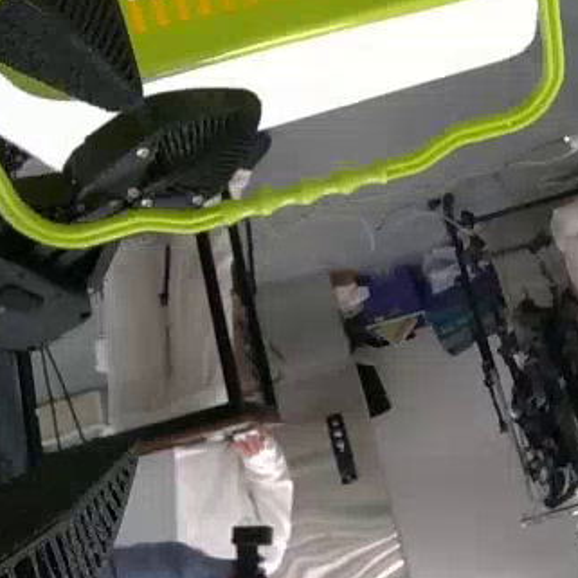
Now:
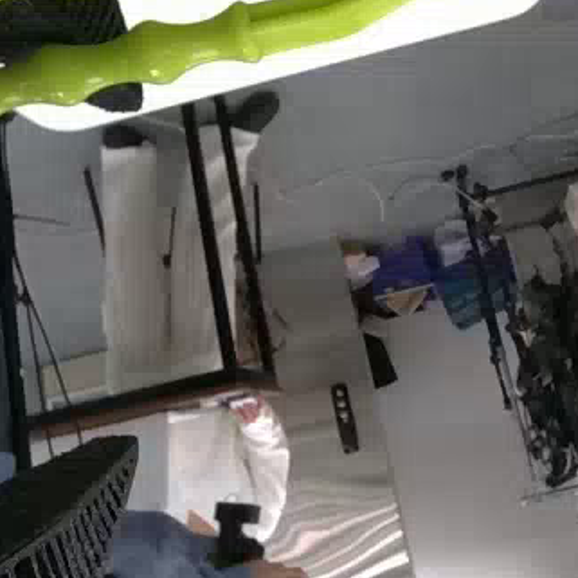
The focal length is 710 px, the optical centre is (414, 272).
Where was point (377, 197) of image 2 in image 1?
[366, 227]
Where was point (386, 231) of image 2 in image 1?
[375, 260]
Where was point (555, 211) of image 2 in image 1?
[541, 235]
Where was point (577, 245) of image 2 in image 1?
[564, 268]
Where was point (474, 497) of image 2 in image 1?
[473, 523]
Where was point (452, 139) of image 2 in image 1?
[439, 168]
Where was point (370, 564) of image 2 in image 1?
out of view
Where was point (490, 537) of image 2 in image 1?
[491, 562]
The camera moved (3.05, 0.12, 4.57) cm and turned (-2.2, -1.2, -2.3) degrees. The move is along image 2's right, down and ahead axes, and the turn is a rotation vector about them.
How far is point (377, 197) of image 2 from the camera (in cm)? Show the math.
Match in image 1: (366, 227)
Lens distortion: small
Without the rotation = (366, 227) rotated by (2.2, 1.2, 2.3) degrees = (383, 198)
Parallax in x = 383 - 377 = 6 px, too small to triangulate
Estimated depth ≈ 347.2 cm
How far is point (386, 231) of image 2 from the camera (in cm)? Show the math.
Match in image 1: (375, 260)
Lens distortion: small
Without the rotation = (375, 260) rotated by (2.2, 1.2, 2.3) degrees = (391, 231)
Parallax in x = 391 - 386 = 5 px, too small to triangulate
Estimated depth ≈ 400.4 cm
